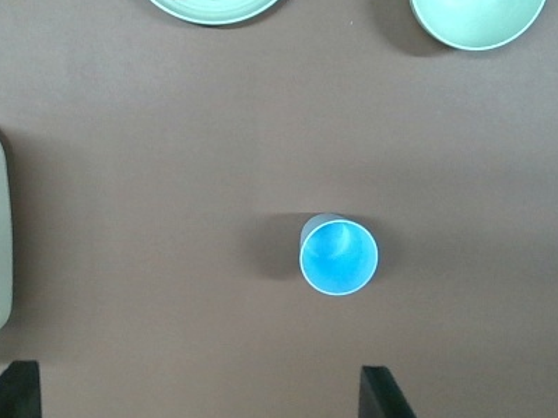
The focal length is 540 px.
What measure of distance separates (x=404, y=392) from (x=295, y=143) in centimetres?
32.8

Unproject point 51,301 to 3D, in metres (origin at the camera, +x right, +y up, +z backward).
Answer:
(-0.267, -0.108, -0.618)

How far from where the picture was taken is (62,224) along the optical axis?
1.971 ft

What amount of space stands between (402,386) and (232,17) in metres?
0.47

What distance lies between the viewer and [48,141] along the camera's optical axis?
581 millimetres

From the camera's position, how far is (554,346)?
0.67 m

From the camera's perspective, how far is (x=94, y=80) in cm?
57.2

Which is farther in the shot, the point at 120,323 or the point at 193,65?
the point at 120,323

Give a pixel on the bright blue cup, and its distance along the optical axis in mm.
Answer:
(339, 255), 603 mm

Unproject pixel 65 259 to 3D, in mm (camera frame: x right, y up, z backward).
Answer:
(-247, -58, -609)

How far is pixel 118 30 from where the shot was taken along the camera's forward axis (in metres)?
0.56

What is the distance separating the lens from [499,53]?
1.960 ft

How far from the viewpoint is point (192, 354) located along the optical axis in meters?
0.64

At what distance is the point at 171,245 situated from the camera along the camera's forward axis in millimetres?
615

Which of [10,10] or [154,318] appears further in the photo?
[154,318]

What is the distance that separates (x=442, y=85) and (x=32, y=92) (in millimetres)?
448

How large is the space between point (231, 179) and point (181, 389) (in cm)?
26.2
